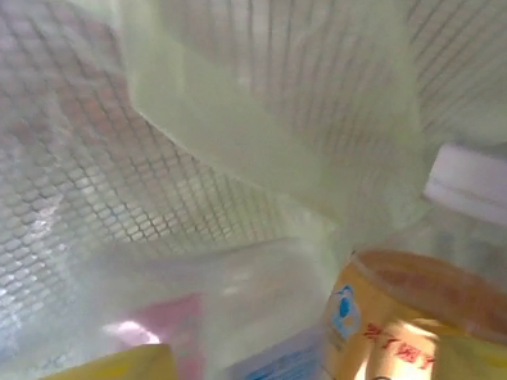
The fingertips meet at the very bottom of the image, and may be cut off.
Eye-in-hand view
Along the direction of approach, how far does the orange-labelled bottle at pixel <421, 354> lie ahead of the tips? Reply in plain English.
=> In the pointing direction, the distance still to close between the jaws and the orange-labelled bottle at pixel <421, 354> is 0.025 metres.
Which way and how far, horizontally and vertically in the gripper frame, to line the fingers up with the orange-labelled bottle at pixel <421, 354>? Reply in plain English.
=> The alignment correction needed for the orange-labelled bottle at pixel <421, 354> in the tool frame is 0.030 metres right and 0.024 metres down.
